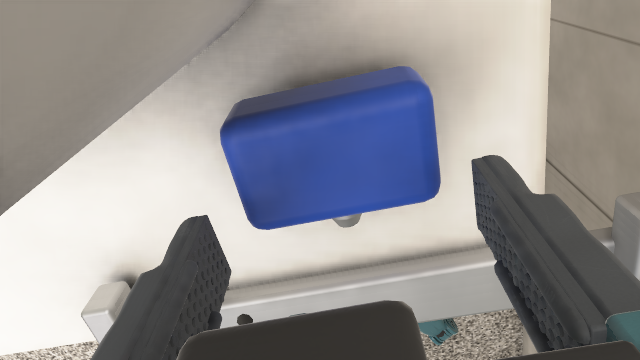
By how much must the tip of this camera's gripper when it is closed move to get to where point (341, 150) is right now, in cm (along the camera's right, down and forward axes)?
(0.0, -2.5, -0.3)

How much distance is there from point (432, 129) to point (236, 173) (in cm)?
7.4

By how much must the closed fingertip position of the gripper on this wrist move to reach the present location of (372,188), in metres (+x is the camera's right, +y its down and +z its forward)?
(0.012, -0.011, 0.004)

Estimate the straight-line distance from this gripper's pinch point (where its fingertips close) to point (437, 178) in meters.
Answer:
0.040

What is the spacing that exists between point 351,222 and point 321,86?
0.191ft

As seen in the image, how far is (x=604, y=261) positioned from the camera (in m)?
0.091

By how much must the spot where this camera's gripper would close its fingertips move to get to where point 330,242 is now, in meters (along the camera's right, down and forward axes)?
(-0.002, 0.020, 0.081)

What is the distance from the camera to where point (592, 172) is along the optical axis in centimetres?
76.4

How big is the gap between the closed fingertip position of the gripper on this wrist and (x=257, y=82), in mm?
80

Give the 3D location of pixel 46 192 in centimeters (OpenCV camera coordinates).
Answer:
(-14.4, 0.7, 22.5)

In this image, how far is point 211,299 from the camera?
145mm

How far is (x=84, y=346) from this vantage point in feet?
4.583

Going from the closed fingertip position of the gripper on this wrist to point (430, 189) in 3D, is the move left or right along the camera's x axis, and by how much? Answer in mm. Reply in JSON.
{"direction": "right", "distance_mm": 34}

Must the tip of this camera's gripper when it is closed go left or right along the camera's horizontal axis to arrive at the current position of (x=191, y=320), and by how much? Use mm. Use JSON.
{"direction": "left", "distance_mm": 47}

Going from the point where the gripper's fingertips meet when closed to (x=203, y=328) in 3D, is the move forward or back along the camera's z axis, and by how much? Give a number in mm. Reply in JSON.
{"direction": "back", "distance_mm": 22}

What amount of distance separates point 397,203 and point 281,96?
6.1 cm

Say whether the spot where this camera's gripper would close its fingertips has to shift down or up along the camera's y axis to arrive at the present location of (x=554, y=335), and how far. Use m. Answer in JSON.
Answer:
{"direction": "down", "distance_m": 0.022}

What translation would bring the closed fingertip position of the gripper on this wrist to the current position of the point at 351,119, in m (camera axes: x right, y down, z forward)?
(0.003, -0.036, -0.008)

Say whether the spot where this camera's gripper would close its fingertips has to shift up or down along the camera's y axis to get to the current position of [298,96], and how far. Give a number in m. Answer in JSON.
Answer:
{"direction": "up", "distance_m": 0.046}

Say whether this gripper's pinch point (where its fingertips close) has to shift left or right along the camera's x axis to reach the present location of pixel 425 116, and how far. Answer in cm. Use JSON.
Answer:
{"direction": "right", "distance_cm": 2.9}
